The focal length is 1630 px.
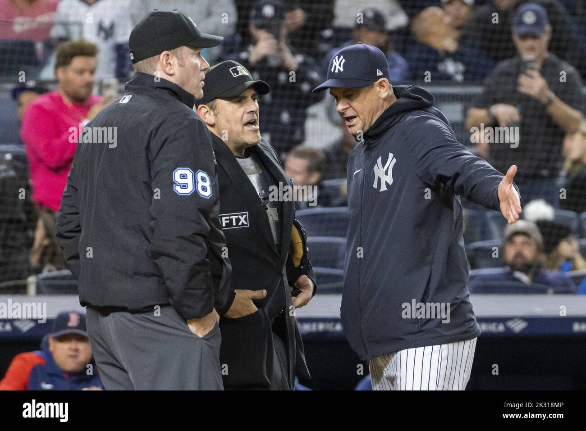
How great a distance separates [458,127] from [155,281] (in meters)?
7.42

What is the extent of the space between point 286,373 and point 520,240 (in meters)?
3.85

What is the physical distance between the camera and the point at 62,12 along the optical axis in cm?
1171

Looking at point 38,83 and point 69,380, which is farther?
point 38,83

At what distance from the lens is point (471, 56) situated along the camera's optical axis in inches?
484

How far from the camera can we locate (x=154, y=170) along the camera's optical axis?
4391 mm

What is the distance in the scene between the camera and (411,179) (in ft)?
16.0

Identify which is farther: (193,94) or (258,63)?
(258,63)

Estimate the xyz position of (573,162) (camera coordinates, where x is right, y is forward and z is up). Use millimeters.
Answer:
(1909, 11086, 359)

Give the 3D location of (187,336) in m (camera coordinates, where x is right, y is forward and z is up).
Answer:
(-0.29, 4.47, -0.33)

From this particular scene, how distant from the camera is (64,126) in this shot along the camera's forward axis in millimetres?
9367

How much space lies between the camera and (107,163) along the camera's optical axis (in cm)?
454

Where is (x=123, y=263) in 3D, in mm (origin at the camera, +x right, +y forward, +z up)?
(-464, 4457, -132)

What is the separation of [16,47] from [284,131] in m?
2.12

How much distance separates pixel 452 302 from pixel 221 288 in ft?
2.32

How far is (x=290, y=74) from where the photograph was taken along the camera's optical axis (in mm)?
11242

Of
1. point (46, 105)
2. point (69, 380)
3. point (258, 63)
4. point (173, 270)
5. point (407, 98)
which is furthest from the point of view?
point (258, 63)

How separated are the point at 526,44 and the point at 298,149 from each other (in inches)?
81.8

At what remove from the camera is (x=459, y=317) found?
191 inches

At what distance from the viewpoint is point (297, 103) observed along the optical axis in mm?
11336

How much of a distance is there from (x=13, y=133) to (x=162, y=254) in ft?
22.8

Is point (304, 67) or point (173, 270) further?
point (304, 67)

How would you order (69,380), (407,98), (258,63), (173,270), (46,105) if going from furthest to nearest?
(258,63) > (46,105) > (69,380) > (407,98) > (173,270)
